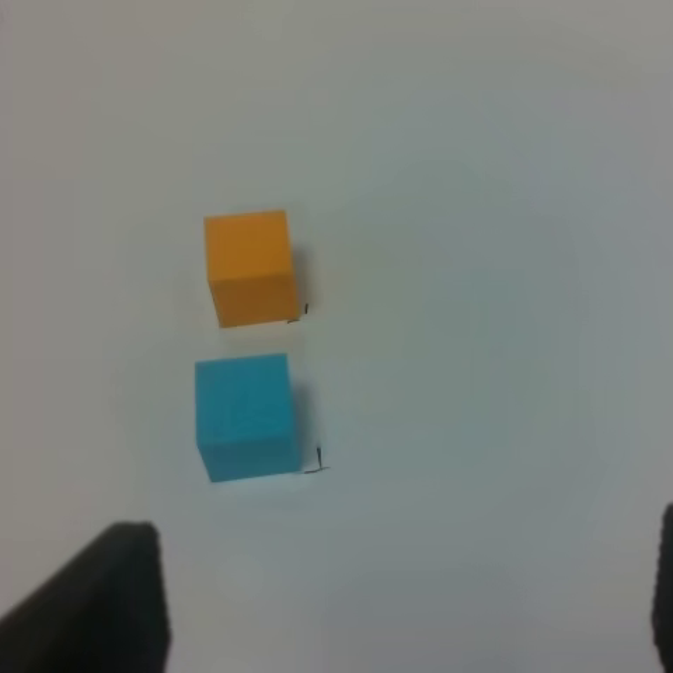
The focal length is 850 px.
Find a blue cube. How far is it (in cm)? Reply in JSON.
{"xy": [246, 403], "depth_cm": 36.3}
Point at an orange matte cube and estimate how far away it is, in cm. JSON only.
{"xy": [251, 276], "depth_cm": 40.1}
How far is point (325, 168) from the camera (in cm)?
49.7
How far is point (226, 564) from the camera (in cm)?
36.3
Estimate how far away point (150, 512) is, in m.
0.377
